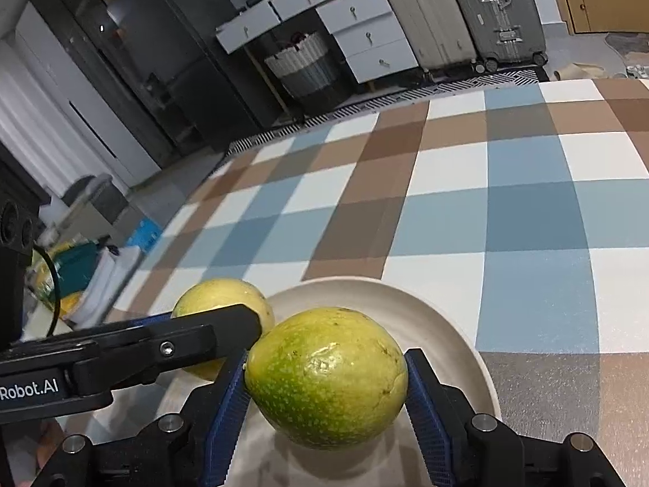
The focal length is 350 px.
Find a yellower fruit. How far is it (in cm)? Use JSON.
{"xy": [329, 378], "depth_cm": 9.4}
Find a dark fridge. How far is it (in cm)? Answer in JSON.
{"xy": [175, 50], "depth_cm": 167.6}
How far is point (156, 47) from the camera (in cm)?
167.4
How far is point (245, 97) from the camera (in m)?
1.92
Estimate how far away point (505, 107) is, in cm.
28.0
